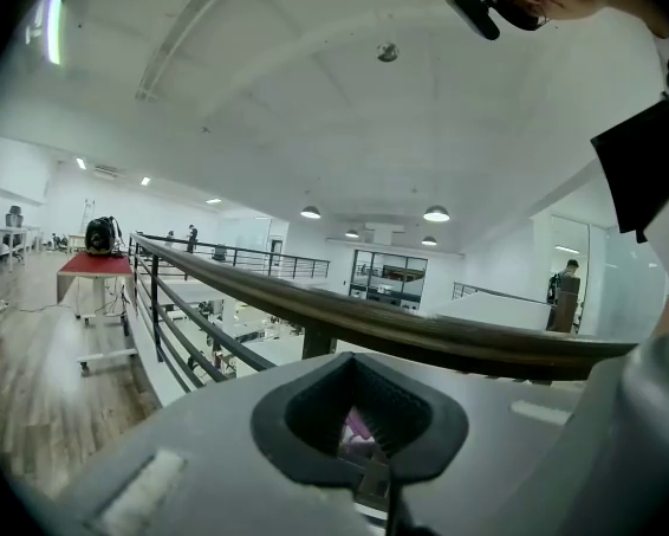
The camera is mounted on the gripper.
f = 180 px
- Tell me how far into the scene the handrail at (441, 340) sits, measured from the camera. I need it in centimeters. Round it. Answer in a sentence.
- Looking through the camera, the handrail at (441, 340) is about 22 centimeters away.
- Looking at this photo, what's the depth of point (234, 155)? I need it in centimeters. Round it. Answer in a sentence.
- The camera is separated from point (234, 155) by 352 centimeters.
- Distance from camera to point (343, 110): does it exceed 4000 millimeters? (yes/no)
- No.
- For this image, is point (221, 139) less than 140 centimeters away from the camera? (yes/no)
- No.
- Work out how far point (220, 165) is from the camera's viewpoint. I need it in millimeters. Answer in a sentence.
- In camera coordinates, point (220, 165) has a depth of 3397 millimeters.
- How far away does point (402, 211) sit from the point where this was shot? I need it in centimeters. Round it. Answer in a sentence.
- Point (402, 211) sits 576 centimeters from the camera.
